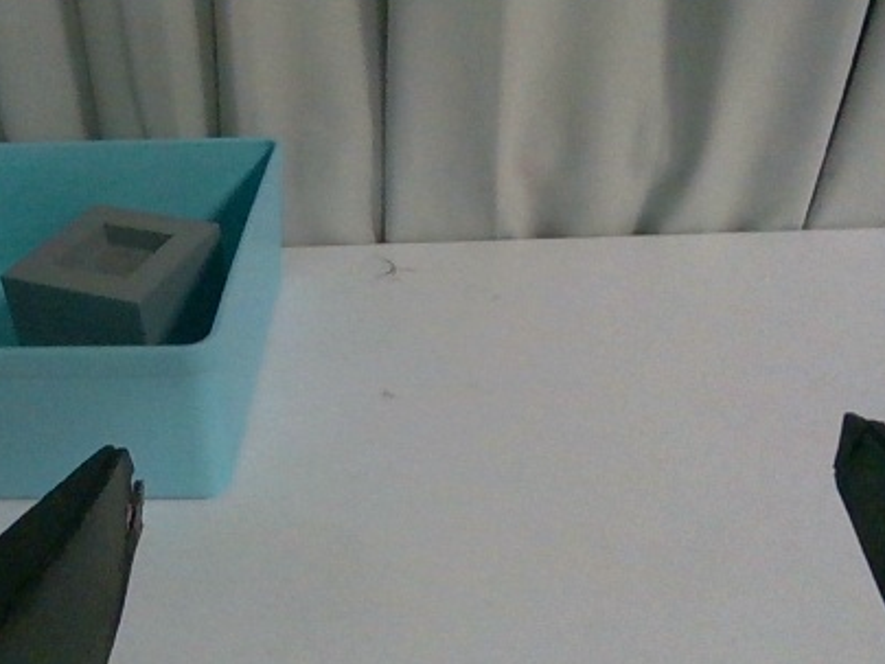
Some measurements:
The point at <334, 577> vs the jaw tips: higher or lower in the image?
lower
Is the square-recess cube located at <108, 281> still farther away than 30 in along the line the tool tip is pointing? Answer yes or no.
no
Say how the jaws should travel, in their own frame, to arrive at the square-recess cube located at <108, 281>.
left 15.7 cm, down 17.8 cm, forward 32.7 cm
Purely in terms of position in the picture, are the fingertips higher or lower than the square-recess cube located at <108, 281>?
lower
